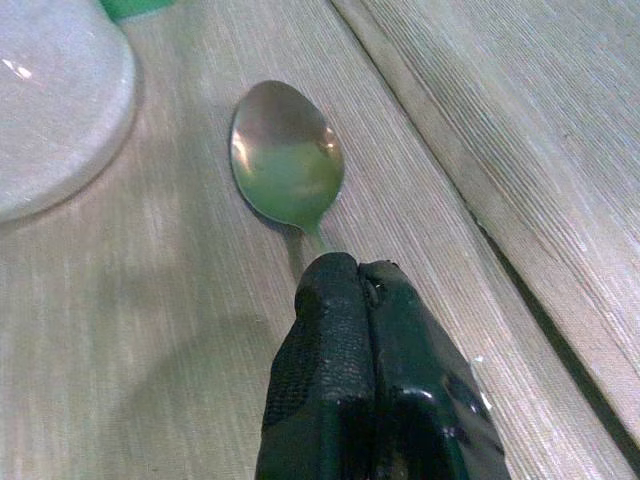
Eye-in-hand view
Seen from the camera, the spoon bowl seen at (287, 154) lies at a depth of 164 millimeters.
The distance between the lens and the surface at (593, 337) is 137 millimeters.
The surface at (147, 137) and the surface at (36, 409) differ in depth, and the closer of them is the surface at (36, 409).
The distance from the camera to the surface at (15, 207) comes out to 141 millimeters.
